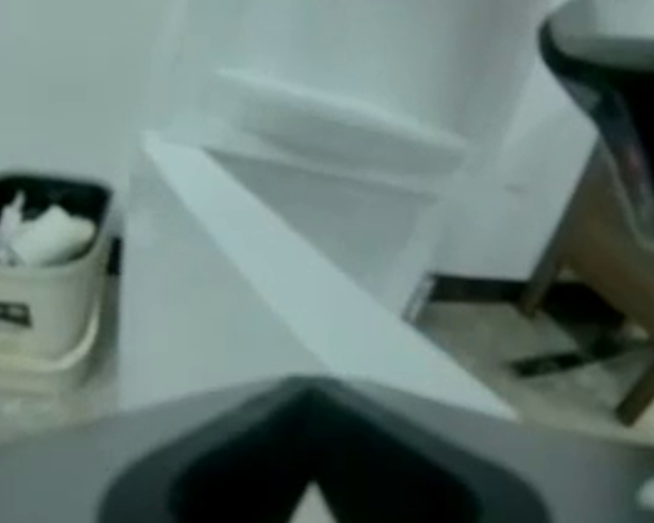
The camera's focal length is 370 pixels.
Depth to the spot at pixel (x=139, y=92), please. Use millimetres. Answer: 492
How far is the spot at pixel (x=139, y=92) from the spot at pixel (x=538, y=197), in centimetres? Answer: 91.8
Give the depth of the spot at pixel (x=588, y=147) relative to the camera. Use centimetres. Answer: 83.4
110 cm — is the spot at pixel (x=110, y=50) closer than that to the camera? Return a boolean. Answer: True
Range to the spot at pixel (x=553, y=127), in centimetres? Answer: 77.4
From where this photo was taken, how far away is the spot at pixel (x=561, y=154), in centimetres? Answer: 82.2
